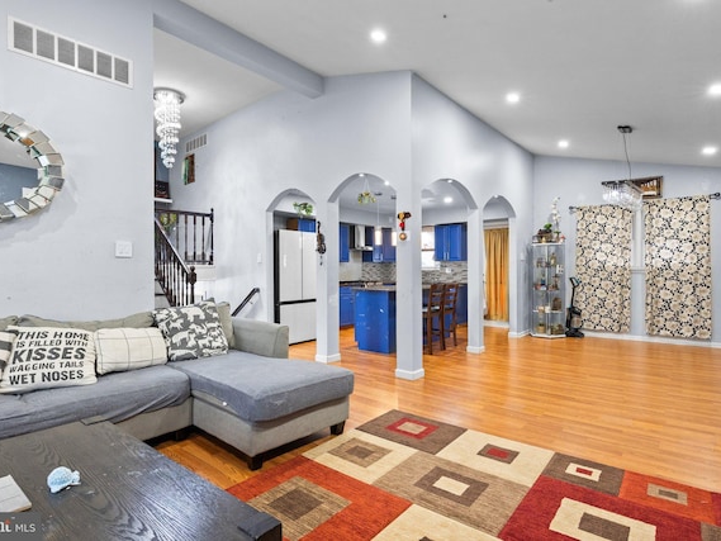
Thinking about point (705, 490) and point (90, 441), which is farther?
point (705, 490)

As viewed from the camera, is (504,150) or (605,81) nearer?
(605,81)

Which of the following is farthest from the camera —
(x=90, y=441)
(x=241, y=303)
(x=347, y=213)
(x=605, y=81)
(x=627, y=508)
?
(x=347, y=213)

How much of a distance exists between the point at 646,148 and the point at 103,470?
23.9 ft

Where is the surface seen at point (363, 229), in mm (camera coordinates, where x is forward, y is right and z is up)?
(10172, 59, 987)

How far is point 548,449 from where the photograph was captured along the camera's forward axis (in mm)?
2856

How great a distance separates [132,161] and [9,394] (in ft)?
6.45

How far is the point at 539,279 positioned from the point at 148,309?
640 centimetres

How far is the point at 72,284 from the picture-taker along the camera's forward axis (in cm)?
313

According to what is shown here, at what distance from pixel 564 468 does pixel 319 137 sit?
4470mm

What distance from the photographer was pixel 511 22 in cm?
344

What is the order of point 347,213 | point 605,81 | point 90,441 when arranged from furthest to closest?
point 347,213, point 605,81, point 90,441

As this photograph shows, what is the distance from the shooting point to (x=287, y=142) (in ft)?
19.1

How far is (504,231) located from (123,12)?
7.90 m

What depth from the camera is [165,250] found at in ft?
18.1

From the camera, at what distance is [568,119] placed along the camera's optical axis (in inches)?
214

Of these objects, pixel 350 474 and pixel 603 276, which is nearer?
pixel 350 474

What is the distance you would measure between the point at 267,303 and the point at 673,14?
17.7ft

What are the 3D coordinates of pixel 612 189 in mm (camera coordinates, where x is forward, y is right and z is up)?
(5912, 3555, 1144)

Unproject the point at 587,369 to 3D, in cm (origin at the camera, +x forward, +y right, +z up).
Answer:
(507, 274, -120)

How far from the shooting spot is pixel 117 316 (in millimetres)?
3369

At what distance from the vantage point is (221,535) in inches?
45.6

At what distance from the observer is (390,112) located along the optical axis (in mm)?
4771
